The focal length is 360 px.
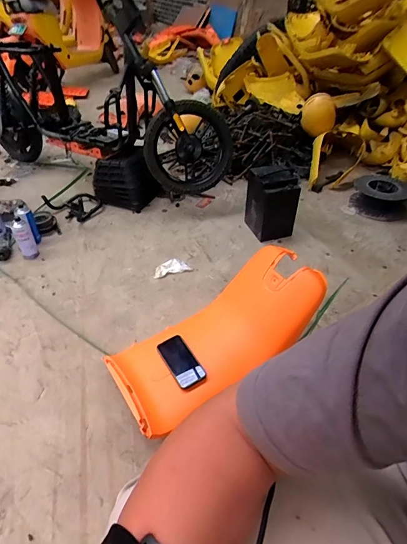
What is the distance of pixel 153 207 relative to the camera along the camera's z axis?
176.0 centimetres

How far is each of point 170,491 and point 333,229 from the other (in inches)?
59.20

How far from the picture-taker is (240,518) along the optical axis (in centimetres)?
29.2

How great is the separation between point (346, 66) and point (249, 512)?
2.21 metres

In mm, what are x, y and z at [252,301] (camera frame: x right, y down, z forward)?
(149, 90, 1080)

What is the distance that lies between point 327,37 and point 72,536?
225.2 centimetres

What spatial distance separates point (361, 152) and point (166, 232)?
1188mm

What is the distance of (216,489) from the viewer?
292 millimetres

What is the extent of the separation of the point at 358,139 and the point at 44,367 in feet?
6.00

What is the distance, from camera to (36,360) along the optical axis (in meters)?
1.09

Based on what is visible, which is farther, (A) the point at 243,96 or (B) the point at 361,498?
(A) the point at 243,96

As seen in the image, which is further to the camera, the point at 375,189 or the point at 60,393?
the point at 375,189

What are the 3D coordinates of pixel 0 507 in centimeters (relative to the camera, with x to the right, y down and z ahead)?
(-45.2, 52.2, 78.9)

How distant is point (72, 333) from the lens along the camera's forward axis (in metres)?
1.18

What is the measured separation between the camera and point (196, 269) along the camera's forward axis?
143.8 cm

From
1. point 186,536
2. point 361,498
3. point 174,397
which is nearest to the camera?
point 186,536

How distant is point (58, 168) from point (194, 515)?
7.076 ft

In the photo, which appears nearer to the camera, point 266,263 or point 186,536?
point 186,536

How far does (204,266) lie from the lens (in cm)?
145.5

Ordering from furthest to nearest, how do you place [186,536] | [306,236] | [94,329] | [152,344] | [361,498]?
1. [306,236]
2. [94,329]
3. [152,344]
4. [361,498]
5. [186,536]

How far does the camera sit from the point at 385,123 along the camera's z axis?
211.4cm

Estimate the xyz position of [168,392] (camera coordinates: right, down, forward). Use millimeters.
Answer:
(-93, 323, 950)

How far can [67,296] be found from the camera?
1.32 m
